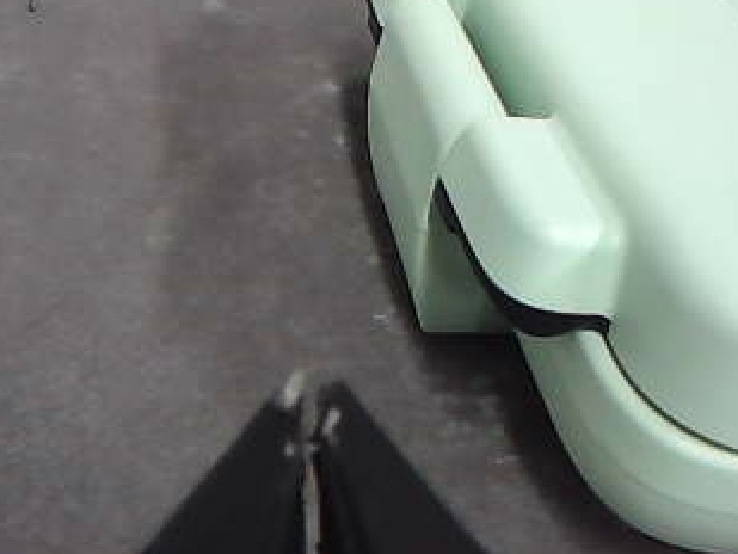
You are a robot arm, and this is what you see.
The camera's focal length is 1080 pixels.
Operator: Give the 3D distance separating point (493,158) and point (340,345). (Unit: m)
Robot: 0.079 meters.
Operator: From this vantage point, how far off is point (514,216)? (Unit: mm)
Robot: 239 millimeters.
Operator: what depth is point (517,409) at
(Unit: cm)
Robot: 29.9 centimeters.
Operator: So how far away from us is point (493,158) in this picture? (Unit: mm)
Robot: 253 millimeters.
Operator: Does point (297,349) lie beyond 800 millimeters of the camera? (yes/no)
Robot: No.
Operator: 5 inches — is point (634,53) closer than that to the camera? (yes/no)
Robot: No.
